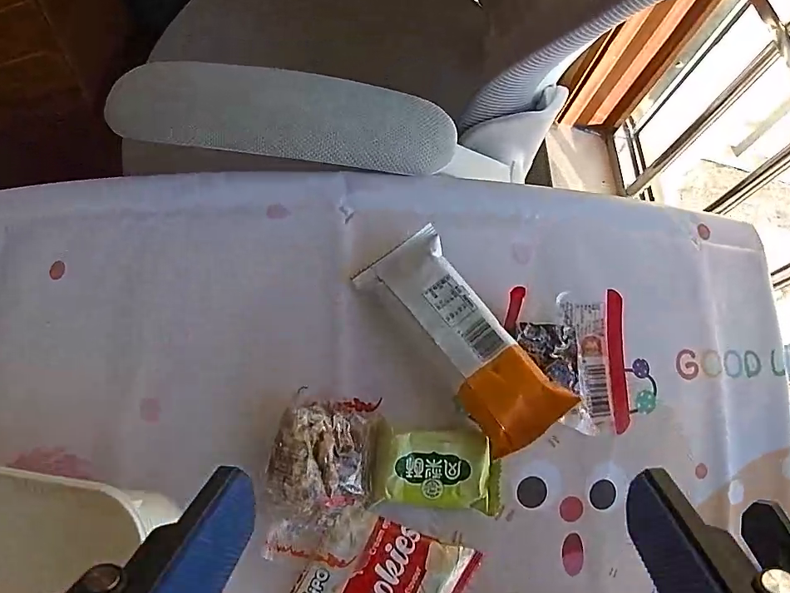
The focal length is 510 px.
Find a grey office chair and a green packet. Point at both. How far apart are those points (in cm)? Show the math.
Grey office chair: pixel (289, 114), depth: about 28.2 cm
Green packet: pixel (438, 470), depth: about 24.9 cm
Difference across the image: about 22.1 cm
Depth difference = 28.2 - 24.9 = 3.3 cm
Straight-line distance = sqrt(difference across the image^2 + depth difference^2) = sqrt(22.1^2 + 3.3^2) = 22.3 cm
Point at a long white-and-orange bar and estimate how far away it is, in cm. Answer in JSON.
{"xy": [462, 339], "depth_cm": 25.2}
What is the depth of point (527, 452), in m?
0.275
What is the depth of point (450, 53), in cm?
57.5
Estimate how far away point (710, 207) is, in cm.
54.2
